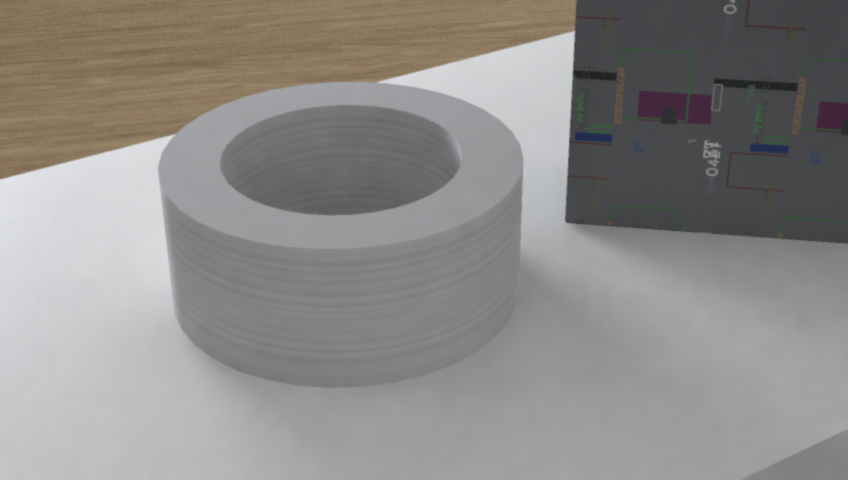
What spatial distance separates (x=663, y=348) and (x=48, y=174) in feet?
0.810

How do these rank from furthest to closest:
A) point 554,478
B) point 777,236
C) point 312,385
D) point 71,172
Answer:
point 71,172, point 777,236, point 312,385, point 554,478

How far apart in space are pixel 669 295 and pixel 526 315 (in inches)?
1.92

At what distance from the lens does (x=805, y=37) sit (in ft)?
1.479

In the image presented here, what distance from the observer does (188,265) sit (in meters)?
0.420

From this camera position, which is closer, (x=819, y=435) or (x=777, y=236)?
(x=819, y=435)

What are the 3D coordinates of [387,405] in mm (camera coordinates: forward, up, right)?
(408, -48, -11)

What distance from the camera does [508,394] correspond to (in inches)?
16.25

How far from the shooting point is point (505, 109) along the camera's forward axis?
1.910 feet

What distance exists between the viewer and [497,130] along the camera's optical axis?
0.456 metres

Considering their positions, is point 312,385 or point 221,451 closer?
point 221,451

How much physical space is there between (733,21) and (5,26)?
3267 mm

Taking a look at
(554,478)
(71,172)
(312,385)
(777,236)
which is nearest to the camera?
(554,478)

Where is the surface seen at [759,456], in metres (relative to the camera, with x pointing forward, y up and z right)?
(0.387, -0.060, 0.093)

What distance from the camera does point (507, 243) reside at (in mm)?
428

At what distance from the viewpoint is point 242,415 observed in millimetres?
405

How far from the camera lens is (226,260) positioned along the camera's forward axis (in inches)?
15.91

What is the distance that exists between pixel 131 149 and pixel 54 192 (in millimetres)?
42

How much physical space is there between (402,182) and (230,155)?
0.064 m

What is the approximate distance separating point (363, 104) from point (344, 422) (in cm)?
12.2

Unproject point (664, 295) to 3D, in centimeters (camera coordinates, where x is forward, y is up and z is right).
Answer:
(45.9, -1.8, 7.9)

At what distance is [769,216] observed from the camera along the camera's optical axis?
1.592 feet

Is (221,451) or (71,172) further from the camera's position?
(71,172)
